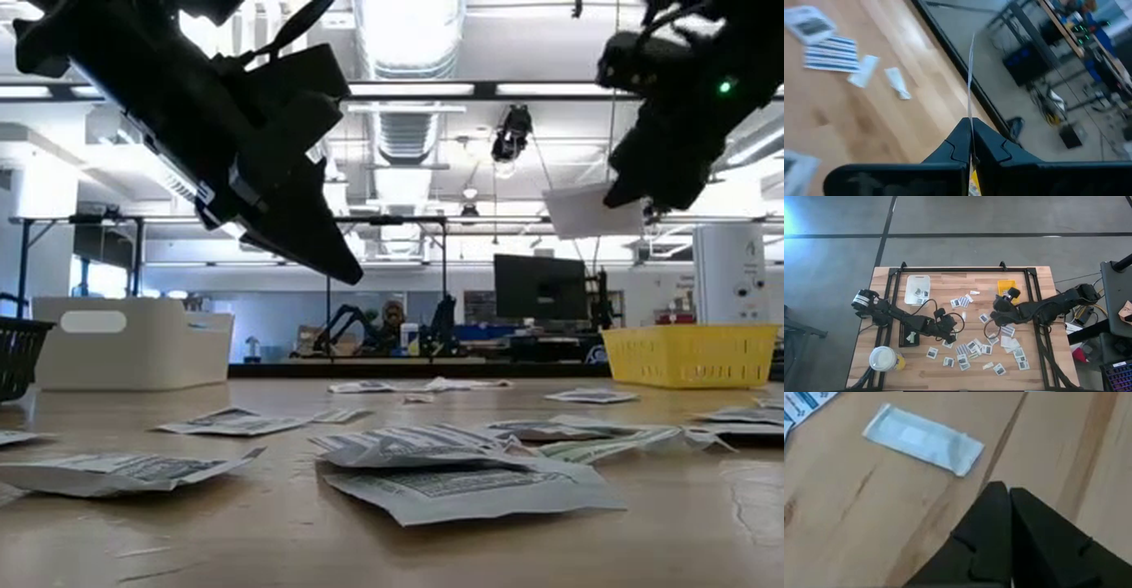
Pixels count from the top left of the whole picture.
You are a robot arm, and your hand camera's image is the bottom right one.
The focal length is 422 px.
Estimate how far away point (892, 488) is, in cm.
20.1
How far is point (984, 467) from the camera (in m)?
0.201
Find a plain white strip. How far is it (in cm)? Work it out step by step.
Position in the image: (923, 438)
Opposite edges: (915, 458), (931, 420)
Size in pixels = √((931 - 915)² + (458 - 420)²) = 41 px
True size ≈ 2.1 cm
Distance from the camera = focal length · true size / size in pixels = 422 · 2.1 / 41 = 21.6 cm
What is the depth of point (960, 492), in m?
0.197
